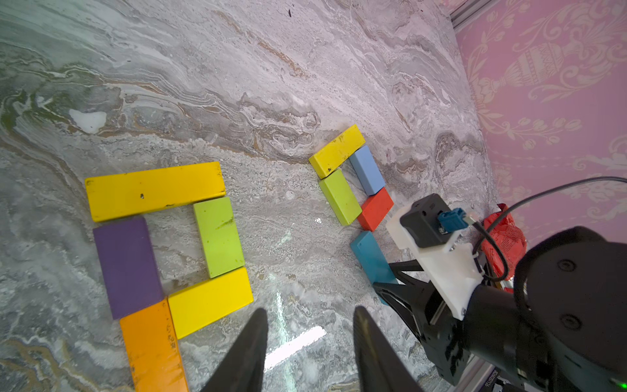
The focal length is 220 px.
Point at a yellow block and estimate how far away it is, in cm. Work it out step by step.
Pixel: (140, 192)
Endpoints: (152, 169), (159, 209)
Size in pixels = √((159 − 152)² + (209 − 169)²) = 41 px
Physical size ≈ 3.0 cm
Distance from the camera = focal length × physical size ÷ size in pixels = 220 × 3.0 ÷ 41 = 16.1 cm
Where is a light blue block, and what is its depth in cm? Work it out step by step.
Pixel: (362, 161)
Endpoints: (357, 150), (377, 192)
Size in pixels = √((377 − 357)² + (192 − 150)²) = 47 px
Physical size ≈ 6.0 cm
Distance from the camera = focal length × physical size ÷ size in pixels = 220 × 6.0 ÷ 47 = 28.1 cm
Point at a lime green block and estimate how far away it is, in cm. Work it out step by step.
Pixel: (214, 211)
Endpoints: (210, 200), (228, 271)
Size in pixels = √((228 − 210)² + (271 − 200)²) = 73 px
Physical size ≈ 6.0 cm
Distance from the camera = focal length × physical size ÷ size in pixels = 220 × 6.0 ÷ 73 = 18.1 cm
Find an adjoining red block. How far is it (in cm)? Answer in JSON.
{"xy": [377, 206], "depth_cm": 29.9}
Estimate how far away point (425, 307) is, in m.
0.20
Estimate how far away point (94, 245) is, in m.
0.16
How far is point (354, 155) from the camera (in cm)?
29.5
